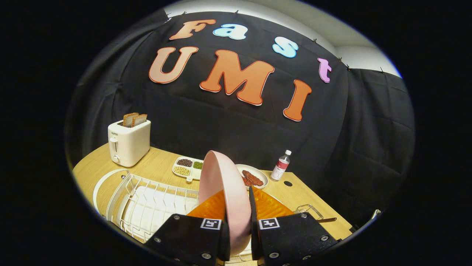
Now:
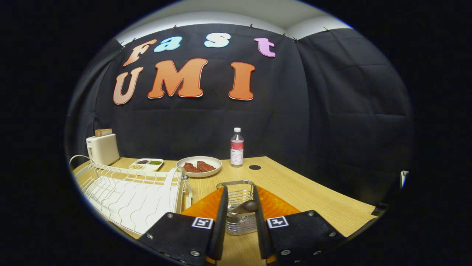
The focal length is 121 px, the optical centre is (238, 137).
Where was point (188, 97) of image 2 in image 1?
[247, 102]
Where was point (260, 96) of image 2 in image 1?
[307, 120]
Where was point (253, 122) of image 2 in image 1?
[293, 142]
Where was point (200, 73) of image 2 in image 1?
[264, 80]
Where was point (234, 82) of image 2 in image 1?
[291, 100]
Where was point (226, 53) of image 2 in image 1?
[291, 65]
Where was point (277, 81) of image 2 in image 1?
[323, 108]
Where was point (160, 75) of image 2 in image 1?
[220, 66]
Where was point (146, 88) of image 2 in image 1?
[199, 75]
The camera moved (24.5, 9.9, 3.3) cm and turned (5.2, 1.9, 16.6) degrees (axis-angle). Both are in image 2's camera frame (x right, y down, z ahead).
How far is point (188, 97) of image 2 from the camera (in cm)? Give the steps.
In image 1: (247, 102)
Lens distortion: too large to triangulate
Depth by eye ≈ 59.6 cm
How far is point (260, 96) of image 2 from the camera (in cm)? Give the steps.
In image 1: (307, 120)
Lens distortion: too large to triangulate
Depth by eye ≈ 70.3 cm
